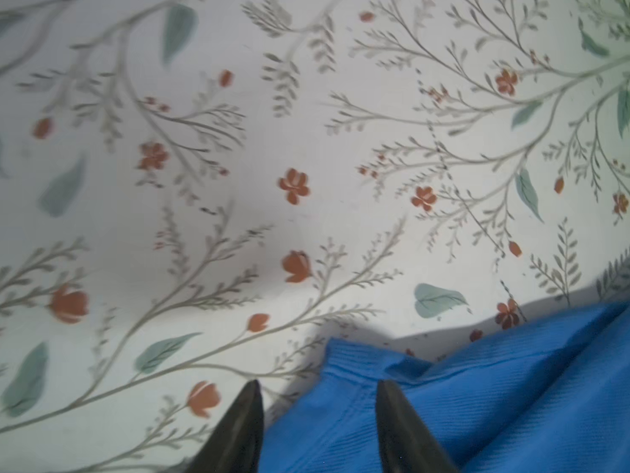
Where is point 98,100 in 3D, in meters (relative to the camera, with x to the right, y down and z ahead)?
(-0.105, -0.062, 0.142)

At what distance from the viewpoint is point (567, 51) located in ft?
0.59

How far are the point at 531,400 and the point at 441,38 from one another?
19.9 centimetres

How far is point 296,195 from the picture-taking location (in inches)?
5.95

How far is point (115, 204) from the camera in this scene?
0.14 m

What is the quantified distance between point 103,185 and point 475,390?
21.1 centimetres

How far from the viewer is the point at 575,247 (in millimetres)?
172

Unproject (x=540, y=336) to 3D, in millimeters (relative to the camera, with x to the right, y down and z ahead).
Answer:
(125, 52, 154)

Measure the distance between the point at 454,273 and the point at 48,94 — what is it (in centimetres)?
22.3

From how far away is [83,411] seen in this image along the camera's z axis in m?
0.13

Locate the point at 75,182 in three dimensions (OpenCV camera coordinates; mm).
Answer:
(-113, -24, 138)

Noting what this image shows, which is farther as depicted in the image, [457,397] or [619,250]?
[619,250]

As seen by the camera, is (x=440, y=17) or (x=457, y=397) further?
(x=440, y=17)

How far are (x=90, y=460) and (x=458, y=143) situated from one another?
24.0 cm

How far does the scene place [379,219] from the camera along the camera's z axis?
0.16 meters

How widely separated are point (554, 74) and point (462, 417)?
20.3 centimetres

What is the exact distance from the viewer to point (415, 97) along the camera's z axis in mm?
163

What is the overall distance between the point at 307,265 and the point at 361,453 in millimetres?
90

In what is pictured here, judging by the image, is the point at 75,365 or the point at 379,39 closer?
the point at 75,365

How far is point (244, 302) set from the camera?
0.14 metres

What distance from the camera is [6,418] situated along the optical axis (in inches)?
5.11
